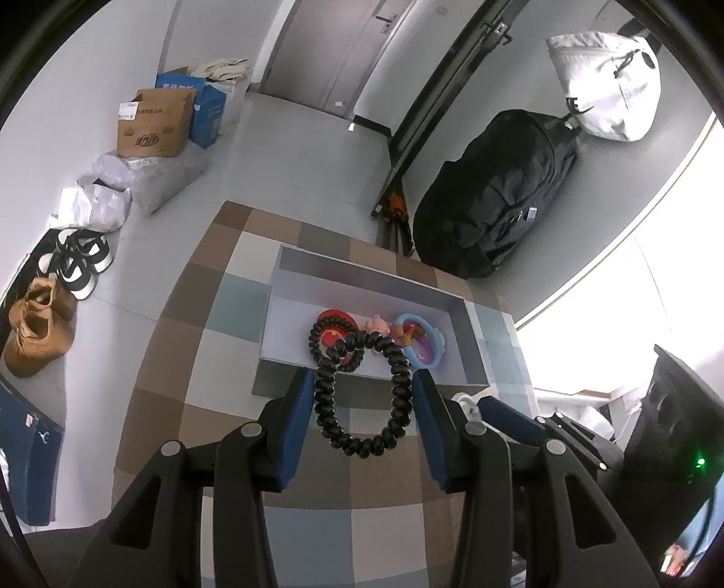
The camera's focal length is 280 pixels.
Q1. Give me the depth of the spot at pixel (222, 123).
A1. Around 1.048 m.

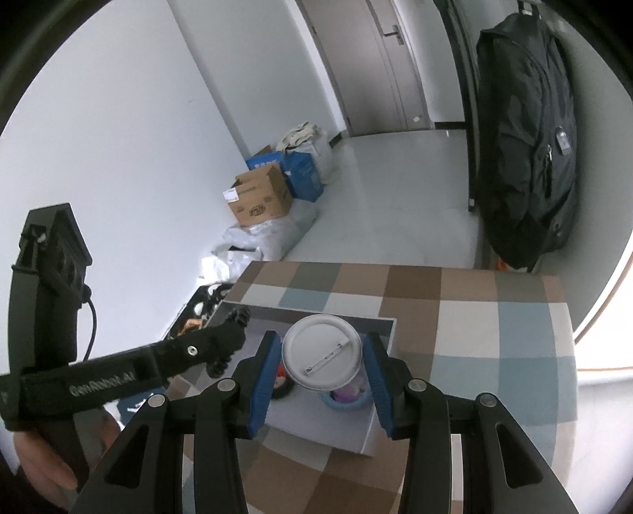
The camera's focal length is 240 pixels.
Q2. Give me the depth of the spot at pixel (399, 399).
A2. Around 0.071 m.

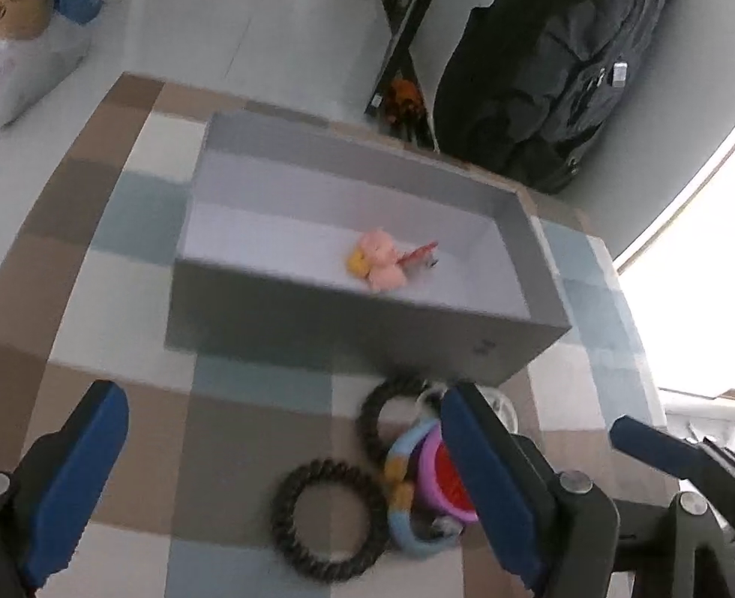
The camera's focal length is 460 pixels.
Q3. Give me the depth of the spot at pixel (316, 151).
A3. Around 0.226 m.

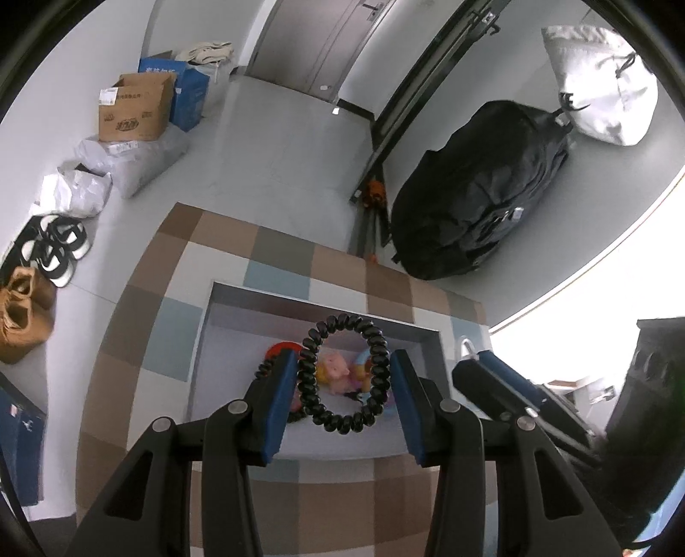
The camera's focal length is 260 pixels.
Q4. Give me the depth of the spot at pixel (165, 206).
A4. Around 0.694 m.

